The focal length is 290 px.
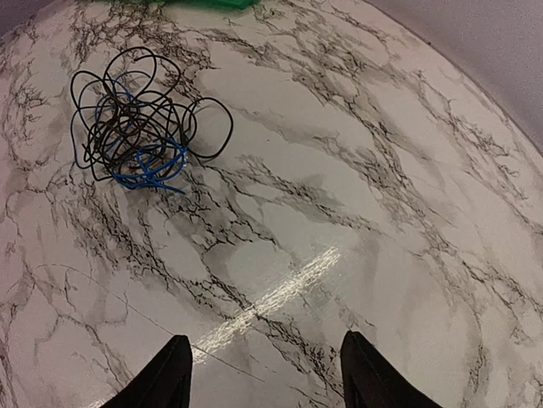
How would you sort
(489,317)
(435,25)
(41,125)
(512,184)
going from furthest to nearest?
(435,25) → (41,125) → (512,184) → (489,317)

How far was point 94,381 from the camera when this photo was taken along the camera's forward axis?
0.545ft

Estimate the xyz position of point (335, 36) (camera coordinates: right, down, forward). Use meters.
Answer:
(0.089, -0.207, 0.320)

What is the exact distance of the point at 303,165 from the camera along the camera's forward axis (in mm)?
241

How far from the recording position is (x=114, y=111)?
0.267m

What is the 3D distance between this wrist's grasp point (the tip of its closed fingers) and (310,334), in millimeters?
106

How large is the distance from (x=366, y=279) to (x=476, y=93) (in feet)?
0.960

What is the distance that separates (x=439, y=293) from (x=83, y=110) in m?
0.388

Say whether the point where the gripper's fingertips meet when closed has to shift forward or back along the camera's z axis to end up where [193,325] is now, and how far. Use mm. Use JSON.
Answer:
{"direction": "forward", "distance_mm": 95}

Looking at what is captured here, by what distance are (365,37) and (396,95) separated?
4.21 inches

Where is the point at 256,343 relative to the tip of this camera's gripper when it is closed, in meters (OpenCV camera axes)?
(-0.007, 0.045, 0.091)

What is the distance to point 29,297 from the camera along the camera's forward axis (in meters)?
0.188

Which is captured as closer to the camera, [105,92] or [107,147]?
[107,147]

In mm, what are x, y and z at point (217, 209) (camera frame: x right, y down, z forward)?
(-36, 6, 224)

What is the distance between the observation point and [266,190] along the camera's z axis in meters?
0.231

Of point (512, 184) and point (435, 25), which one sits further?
point (435, 25)

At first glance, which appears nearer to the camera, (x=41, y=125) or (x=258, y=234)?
(x=258, y=234)

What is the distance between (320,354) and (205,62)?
0.301 metres

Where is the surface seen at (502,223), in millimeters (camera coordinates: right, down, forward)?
(232, 21, 220)

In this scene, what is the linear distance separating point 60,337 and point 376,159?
1.008 feet

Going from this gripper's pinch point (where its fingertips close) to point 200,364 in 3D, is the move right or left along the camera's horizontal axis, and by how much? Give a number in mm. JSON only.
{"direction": "left", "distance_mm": 45}

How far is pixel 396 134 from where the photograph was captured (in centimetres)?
25.6

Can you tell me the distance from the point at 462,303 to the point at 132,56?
16.99 inches

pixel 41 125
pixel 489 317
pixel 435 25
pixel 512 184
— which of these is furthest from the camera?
pixel 435 25

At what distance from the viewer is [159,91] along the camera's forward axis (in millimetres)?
277

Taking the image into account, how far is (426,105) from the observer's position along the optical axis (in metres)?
0.275

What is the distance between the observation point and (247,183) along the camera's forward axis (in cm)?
23.4
